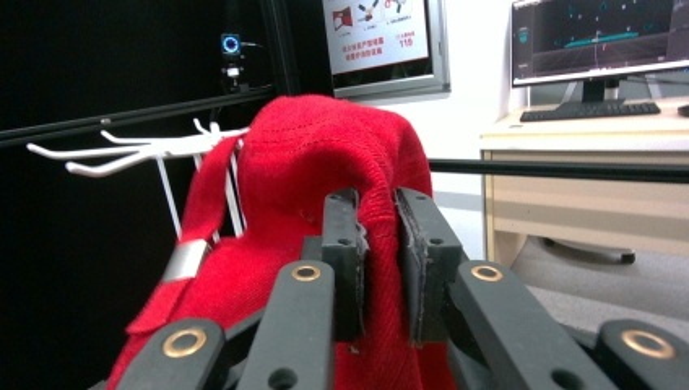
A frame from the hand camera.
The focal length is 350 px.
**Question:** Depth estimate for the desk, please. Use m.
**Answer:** Approx. 1.14 m

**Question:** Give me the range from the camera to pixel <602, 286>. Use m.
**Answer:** Approx. 1.46 m

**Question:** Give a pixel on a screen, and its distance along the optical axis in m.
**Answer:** <597, 38>, 1.32 m

